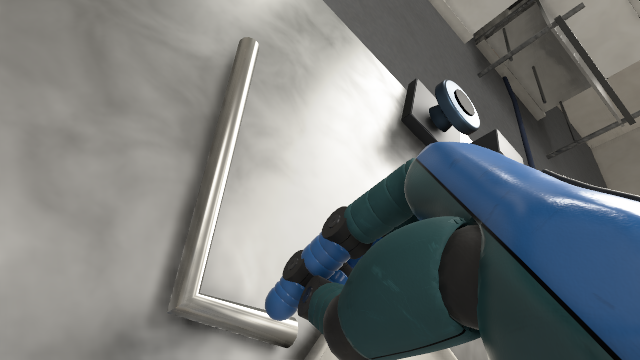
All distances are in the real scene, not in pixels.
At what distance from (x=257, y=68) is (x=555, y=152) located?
17.181ft

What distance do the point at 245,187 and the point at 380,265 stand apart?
163mm

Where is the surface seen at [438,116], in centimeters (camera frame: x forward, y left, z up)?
(45.7, -13.9, 7.4)

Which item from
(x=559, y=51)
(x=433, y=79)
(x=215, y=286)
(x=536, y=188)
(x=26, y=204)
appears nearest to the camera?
(x=536, y=188)

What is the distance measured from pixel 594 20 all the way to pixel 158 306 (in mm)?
5722

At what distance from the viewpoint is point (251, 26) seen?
32.9cm

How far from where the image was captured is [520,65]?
16.491 ft

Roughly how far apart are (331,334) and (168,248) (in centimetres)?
11.3

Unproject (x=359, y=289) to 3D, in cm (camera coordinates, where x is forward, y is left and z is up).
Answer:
(9.9, -1.0, -2.8)

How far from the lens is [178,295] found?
17.3 cm

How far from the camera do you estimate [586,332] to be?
2.07 inches

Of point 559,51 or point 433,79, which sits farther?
point 559,51

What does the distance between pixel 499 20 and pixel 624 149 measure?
4.054 meters

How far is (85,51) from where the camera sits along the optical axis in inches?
8.38

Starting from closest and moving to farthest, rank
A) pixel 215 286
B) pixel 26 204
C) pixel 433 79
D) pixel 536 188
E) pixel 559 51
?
pixel 536 188, pixel 26 204, pixel 215 286, pixel 433 79, pixel 559 51

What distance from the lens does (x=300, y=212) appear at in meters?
0.266

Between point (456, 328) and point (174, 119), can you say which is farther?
point (174, 119)

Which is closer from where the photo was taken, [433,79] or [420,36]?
[433,79]

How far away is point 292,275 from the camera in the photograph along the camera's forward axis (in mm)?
156

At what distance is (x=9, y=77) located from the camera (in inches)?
7.09

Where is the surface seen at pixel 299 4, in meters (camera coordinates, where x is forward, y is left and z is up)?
(0.404, 0.021, 0.182)

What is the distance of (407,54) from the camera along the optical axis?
3123 millimetres

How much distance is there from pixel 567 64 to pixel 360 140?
562.4cm
